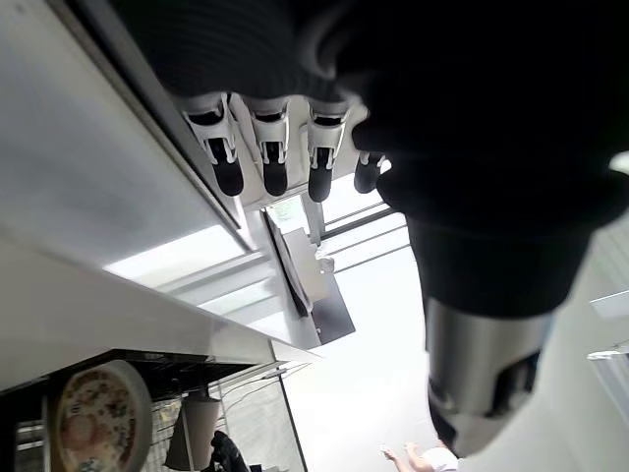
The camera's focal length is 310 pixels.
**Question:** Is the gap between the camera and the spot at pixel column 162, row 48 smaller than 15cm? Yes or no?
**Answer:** Yes

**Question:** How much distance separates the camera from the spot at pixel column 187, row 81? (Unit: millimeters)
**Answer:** 70mm

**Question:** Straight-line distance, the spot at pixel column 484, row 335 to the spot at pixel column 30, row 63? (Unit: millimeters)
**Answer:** 113mm

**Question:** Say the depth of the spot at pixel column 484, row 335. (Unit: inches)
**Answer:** 2.7in

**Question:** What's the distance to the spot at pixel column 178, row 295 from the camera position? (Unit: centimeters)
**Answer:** 12.1cm

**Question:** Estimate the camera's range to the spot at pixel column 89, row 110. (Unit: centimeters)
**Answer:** 8.0cm

